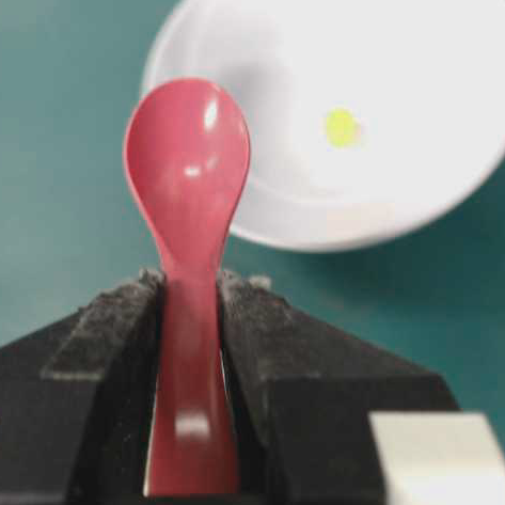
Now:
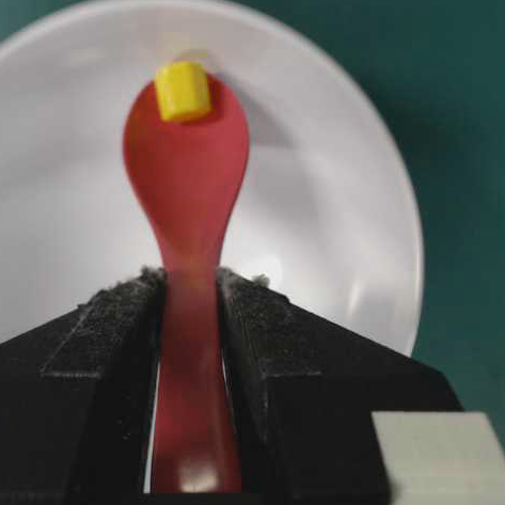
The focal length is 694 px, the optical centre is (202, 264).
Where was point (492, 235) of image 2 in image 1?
out of view
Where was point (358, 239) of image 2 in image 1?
[473, 59]
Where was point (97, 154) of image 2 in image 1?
[276, 42]
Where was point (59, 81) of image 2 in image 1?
out of view
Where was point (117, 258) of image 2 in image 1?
[282, 126]
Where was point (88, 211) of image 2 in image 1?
[263, 89]
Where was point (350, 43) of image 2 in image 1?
out of view
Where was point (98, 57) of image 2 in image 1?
out of view
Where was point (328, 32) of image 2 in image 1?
out of view
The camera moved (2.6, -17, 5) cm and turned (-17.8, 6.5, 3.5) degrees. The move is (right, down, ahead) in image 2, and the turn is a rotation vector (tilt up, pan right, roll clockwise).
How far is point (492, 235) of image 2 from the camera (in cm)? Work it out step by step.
Match in image 1: out of view, so can't triangulate
Depth ~ 25.6 cm
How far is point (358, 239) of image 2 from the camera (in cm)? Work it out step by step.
Match in image 1: (473, 59)
Lens distortion: small
With the camera's turn undone = (473, 59) rotated by (17.8, -6.5, -3.5) degrees = (399, -211)
Shift in y = -211 - 239 = -450 px
Pixels from centre = -211 - 264 = -475 px
Depth = (focal length * move down - pixels from centre * move ahead) / shift = (694 * (-17) - (-475) * 5) / (-450) = (-11798 - (-2375)) / (-450) = -9423 / (-450) = 20.9 cm
